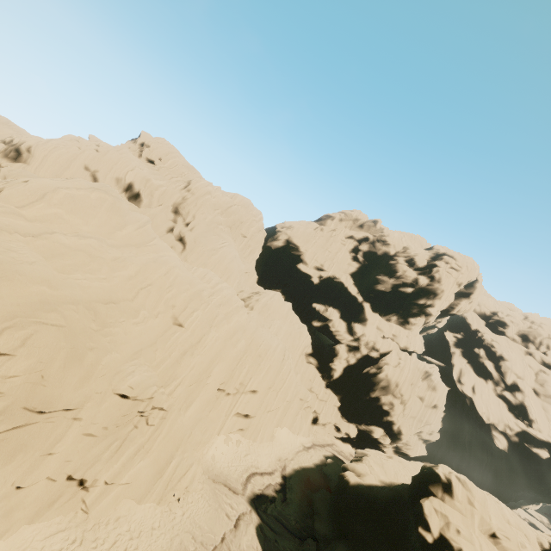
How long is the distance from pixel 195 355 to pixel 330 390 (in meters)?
27.6

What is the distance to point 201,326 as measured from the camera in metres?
24.6

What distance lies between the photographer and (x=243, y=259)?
49969 millimetres

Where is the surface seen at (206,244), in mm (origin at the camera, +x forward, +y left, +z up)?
(36812, 9261, 4084)

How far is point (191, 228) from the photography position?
37.8m

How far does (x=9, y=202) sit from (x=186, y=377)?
632 inches

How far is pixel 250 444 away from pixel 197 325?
49.8ft

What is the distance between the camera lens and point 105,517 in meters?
15.6

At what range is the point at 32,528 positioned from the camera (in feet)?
43.9

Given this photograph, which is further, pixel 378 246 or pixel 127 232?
pixel 378 246

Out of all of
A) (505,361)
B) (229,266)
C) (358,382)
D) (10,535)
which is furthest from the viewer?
(505,361)

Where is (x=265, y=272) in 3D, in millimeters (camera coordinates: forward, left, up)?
(56656, 2036, 620)

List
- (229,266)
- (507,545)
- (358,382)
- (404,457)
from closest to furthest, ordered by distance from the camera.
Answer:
(507,545), (229,266), (358,382), (404,457)

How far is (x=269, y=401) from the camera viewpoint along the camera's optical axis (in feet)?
104

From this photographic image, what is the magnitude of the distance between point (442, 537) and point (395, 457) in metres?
17.6

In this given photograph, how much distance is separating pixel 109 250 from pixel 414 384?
151 feet

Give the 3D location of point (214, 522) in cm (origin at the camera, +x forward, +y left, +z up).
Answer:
(1911, 421, -1711)

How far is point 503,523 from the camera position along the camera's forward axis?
58.0ft

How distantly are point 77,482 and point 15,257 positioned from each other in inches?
498

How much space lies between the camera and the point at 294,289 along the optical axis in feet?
177

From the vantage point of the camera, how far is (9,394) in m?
12.3

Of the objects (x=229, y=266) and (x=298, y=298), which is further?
(x=298, y=298)

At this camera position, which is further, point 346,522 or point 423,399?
point 423,399
